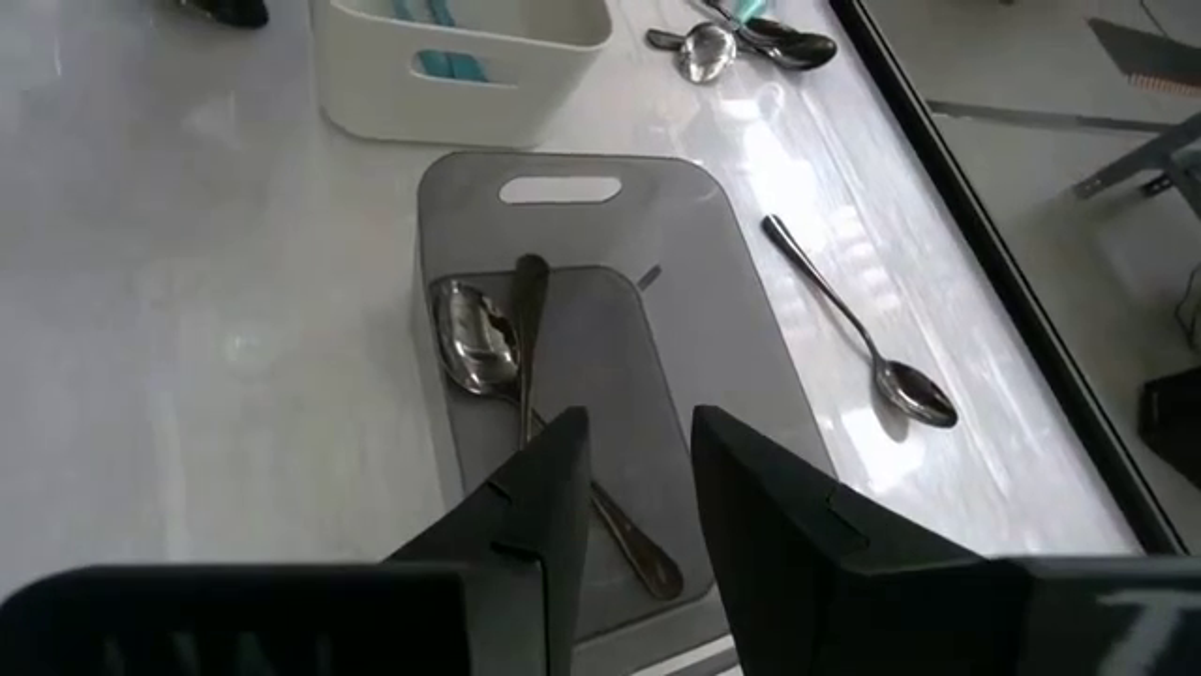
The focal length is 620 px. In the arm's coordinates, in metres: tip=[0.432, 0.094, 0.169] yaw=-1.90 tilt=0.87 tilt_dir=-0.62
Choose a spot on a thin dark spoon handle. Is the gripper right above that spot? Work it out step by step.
Thin dark spoon handle: pixel (532, 275)
Where the gripper would land: (494, 556)
Error right in the image ≈ 0.007 m
Error up in the image ≈ 0.131 m
Image right, in the arm's axes = (cos(yaw), sin(yaw)) = (cos(-1.90), sin(-1.90)) = (-0.323, -0.946)
Image up, in the arm's axes = (-sin(yaw), cos(yaw)) = (0.946, -0.323)
Move = error right * image right + error up * image up = 0.007 * (-0.323, -0.946) + 0.131 * (0.946, -0.323) = (0.122, -0.049) m
Goal = tip + move = (0.432, 0.094) + (0.122, -0.049) = (0.554, 0.045) m
Distance to move = sqrt(0.122^2 + (-0.049)^2) = 0.131 m
Lined up (within 0.02 m)? 0.131 >= 0.02, so no
